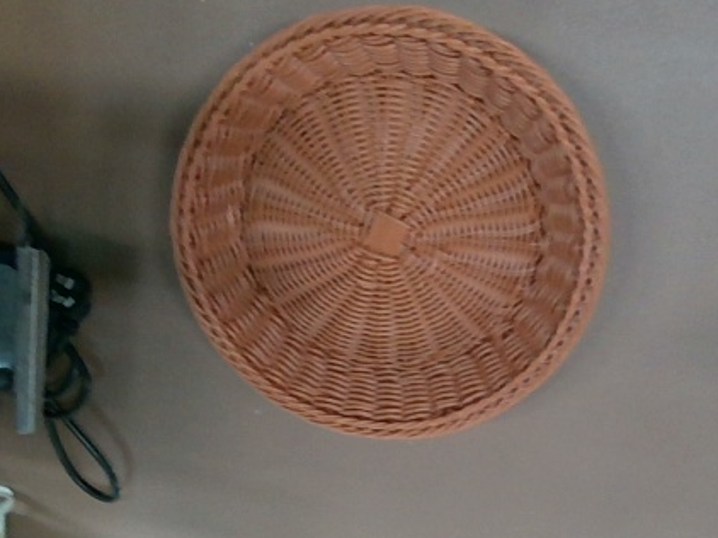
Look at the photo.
**Question:** What depth does the camera see the basket near <392, 222> at, in meters?
**Answer:** 0.48 metres

**Question:** Find the true width of the basket near <392, 222>. Give it in meters.
**Answer:** 0.29 metres

